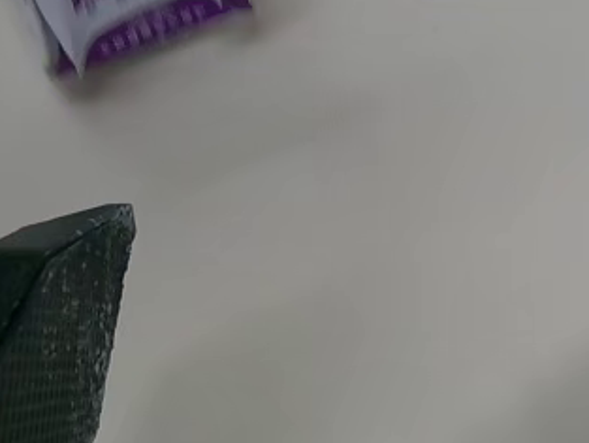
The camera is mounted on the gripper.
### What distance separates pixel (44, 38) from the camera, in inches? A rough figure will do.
The distance from the camera to pixel (44, 38) is 7 in.

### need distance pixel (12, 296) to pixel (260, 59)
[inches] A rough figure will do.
A straight line from pixel (12, 296) to pixel (260, 59) would be 5 in long.

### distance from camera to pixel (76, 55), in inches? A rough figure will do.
From the viewpoint of this photo, pixel (76, 55) is 7 in away.

